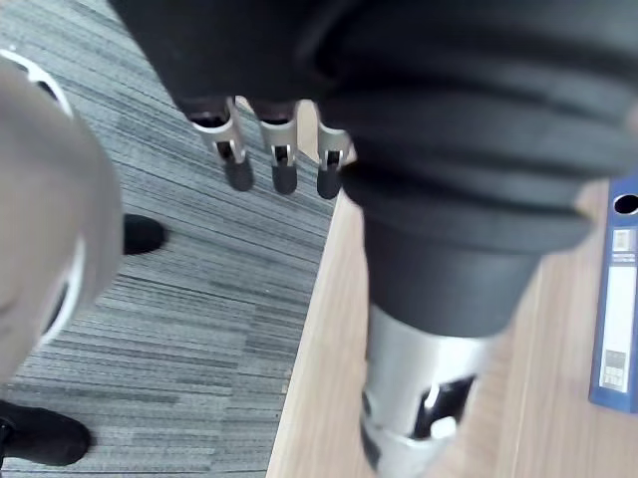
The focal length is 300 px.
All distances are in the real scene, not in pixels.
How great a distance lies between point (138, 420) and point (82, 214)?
0.492m

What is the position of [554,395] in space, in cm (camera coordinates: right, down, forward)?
(21.5, 14.1, 28.3)

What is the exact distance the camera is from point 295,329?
637 millimetres

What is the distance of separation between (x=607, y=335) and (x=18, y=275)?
47.7 centimetres

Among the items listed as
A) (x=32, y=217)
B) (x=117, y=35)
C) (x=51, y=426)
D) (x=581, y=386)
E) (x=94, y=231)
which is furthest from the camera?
(x=117, y=35)

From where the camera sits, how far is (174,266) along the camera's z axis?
0.534m

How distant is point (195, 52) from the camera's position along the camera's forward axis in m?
0.062

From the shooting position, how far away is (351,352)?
63.0 cm

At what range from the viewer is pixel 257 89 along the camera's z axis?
0.233 ft

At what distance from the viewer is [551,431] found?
278mm

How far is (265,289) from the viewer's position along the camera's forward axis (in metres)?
0.609

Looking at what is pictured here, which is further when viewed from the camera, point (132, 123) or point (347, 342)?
point (347, 342)

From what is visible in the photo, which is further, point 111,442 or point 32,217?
point 111,442

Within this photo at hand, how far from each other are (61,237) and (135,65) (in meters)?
0.519

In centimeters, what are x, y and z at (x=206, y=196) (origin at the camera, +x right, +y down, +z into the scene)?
(-22.4, -9.3, 56.1)

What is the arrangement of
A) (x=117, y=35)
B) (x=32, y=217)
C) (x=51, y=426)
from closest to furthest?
(x=32, y=217)
(x=51, y=426)
(x=117, y=35)

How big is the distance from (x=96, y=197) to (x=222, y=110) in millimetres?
129

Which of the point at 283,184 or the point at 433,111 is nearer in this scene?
the point at 433,111

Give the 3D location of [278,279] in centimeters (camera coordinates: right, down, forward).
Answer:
(-10.1, 6.7, 62.2)

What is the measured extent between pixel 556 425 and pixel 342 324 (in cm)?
38.7

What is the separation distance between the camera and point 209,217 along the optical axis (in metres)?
0.563

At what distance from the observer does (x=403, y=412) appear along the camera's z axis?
6.2 cm

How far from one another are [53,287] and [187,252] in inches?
16.10
